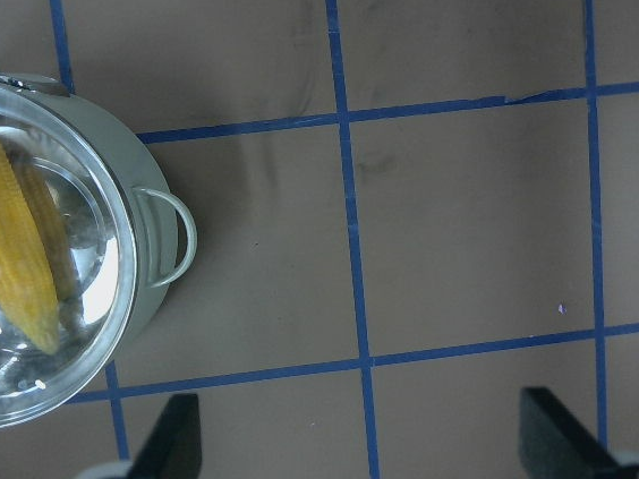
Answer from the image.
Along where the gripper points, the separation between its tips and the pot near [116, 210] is 19.6cm.
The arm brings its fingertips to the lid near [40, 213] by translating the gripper 23.4cm left, 2.9cm up and 26.3cm forward.
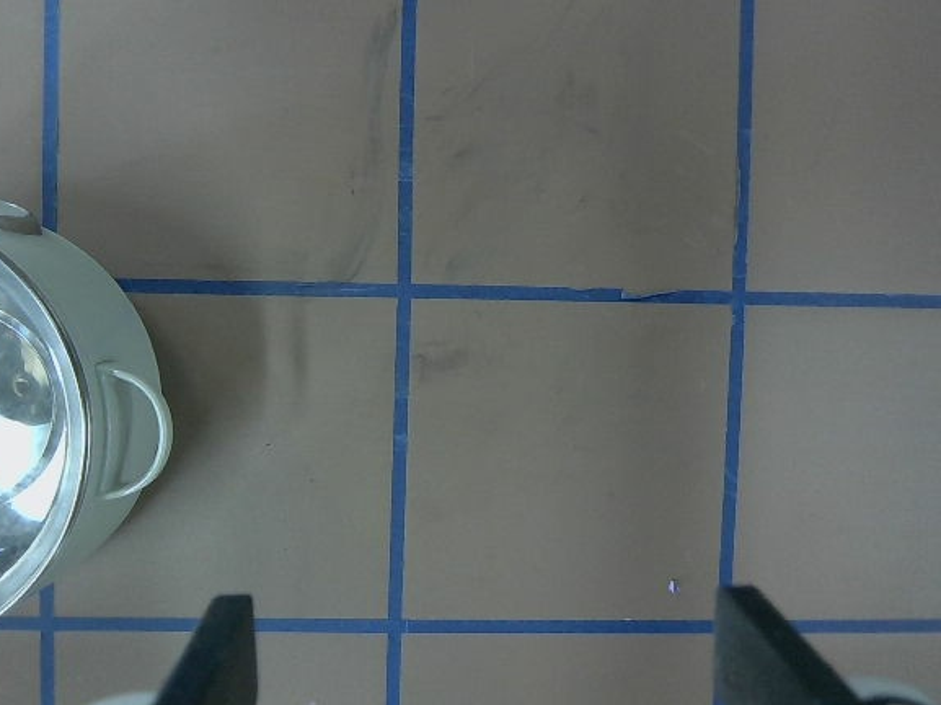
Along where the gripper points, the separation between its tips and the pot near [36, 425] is 31.1cm.
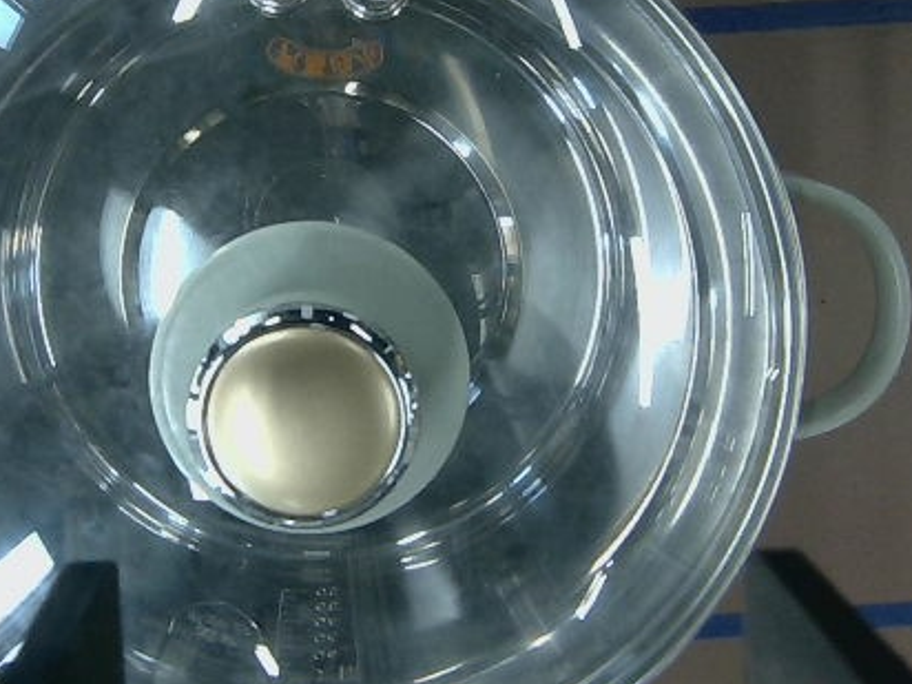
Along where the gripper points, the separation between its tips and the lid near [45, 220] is 11.7cm.
